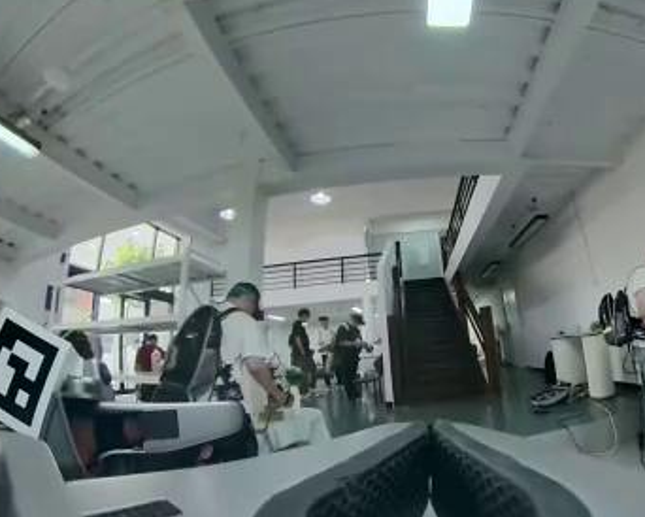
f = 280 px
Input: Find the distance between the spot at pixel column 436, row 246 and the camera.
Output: 6.31m or so.
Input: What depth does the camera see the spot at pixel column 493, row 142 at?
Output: Looks like 2.39m.
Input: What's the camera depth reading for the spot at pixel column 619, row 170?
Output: 1.97m.
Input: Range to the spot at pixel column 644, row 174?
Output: Somewhere near 1.60m.
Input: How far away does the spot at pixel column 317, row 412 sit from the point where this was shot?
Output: 2.11m.
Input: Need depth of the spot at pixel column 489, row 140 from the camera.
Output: Somewhere near 2.41m.
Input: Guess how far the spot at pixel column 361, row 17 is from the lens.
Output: I'd say 1.55m.
